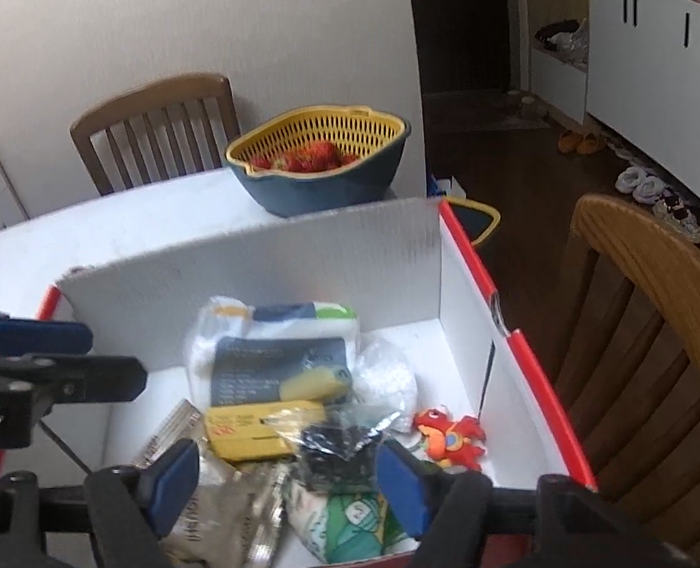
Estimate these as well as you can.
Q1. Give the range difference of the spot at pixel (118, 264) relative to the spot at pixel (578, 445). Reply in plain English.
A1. The additional distance from the camera to the spot at pixel (118, 264), beyond the spot at pixel (578, 445), is 127mm.

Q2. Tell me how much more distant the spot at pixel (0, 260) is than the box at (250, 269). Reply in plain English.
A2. Compared with the box at (250, 269), the spot at pixel (0, 260) is farther from the lens by 245mm.

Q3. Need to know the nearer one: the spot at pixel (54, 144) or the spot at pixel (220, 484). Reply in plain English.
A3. Between the spot at pixel (220, 484) and the spot at pixel (54, 144), the nearer to the camera turns out to be the spot at pixel (220, 484).

